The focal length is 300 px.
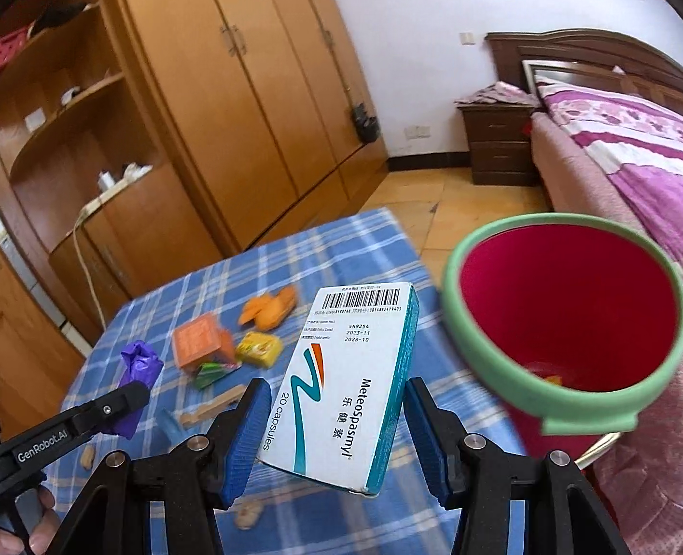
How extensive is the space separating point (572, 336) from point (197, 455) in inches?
17.26

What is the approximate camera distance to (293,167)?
1.209m

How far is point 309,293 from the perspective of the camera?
13.34 inches

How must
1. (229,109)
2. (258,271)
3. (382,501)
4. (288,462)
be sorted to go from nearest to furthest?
(288,462) → (382,501) → (258,271) → (229,109)

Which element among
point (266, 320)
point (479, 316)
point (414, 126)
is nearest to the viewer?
point (266, 320)

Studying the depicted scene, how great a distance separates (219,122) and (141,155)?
0.967 ft

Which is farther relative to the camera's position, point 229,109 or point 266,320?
point 229,109

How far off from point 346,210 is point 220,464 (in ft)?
5.332

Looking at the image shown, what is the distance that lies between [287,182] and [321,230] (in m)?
0.816

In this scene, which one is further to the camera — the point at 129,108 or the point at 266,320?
the point at 129,108

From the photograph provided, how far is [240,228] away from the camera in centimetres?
98.8

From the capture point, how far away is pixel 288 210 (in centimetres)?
120.8

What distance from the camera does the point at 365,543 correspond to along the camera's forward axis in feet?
0.408

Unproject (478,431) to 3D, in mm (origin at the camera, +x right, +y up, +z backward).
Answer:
(91, -99, -162)

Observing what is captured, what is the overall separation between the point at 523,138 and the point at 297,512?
1873 mm

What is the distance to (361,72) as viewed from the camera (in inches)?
67.82

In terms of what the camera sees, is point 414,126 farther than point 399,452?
Yes

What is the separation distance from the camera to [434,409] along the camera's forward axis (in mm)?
85

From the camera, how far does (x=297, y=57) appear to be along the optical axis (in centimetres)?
115.5

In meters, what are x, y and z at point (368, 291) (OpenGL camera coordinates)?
(0.012, -0.006, -0.131)

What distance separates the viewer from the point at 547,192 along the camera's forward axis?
3.826ft

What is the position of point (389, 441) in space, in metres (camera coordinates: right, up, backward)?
(0.017, -0.057, -0.093)

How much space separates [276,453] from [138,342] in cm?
14.2
